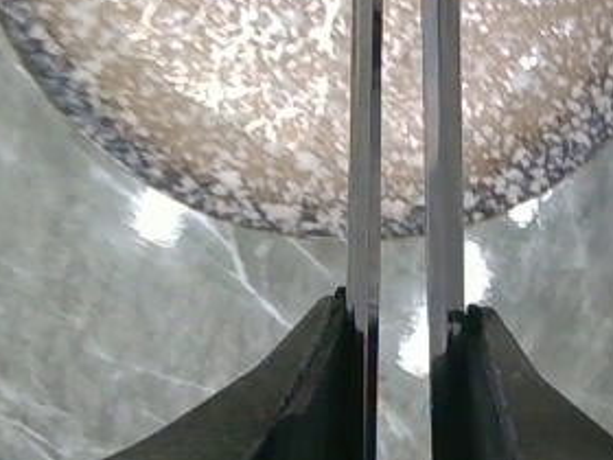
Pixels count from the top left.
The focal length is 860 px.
**Question:** Taking depth into account, what's the distance between the spot at pixel [336, 141] and the spot at pixel [524, 150] (centimetres)?
**Answer:** 7.6

**Question:** How far does the camera sit from the spot at pixel [526, 55] (centimetres)?
**Answer:** 32.7

**Question:** distance from camera to the spot at pixel [336, 141] (centimetres)?
**Answer:** 34.7

**Question:** If you stretched a string from the spot at pixel [40, 14] straight to the spot at pixel [491, 29], how long would it be (centimetres)?
**Answer:** 17.0

**Question:** How far apart, point to point, are the spot at pixel [233, 71] and the spot at pixel [158, 115] (centimetres)?
**Answer:** 3.4

**Question:** Along the viewing direction, how far away is the spot at pixel [158, 115] (centimetres)?
**Answer:** 34.9

**Question:** the depth at the spot at pixel [491, 29] (centimetres)?
**Answer:** 32.5

